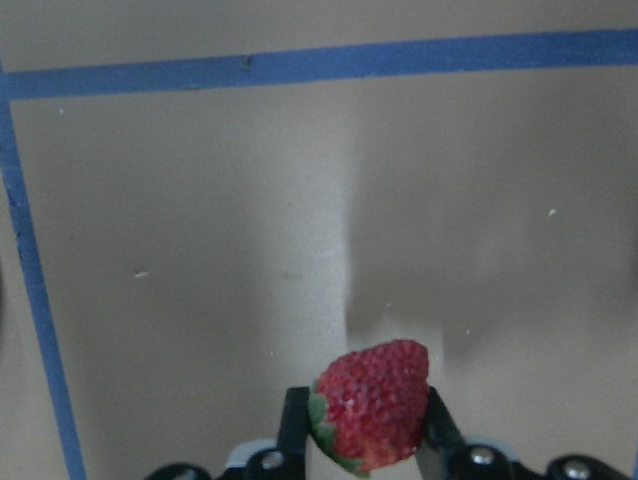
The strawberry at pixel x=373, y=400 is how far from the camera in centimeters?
13.3
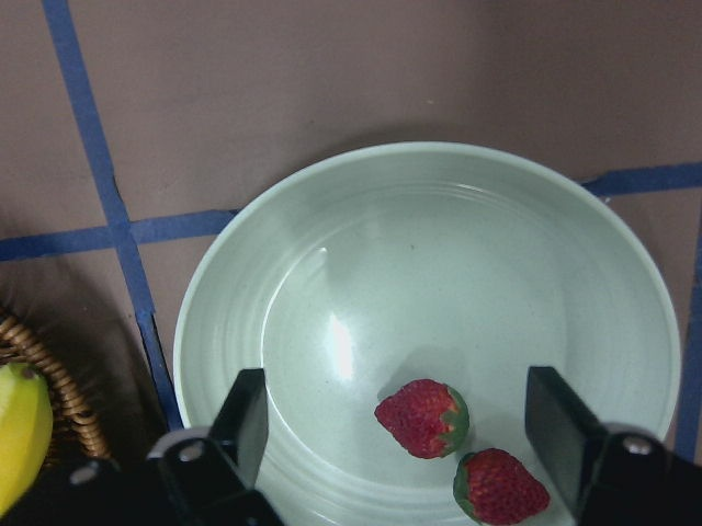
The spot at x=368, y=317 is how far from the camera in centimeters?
21.6
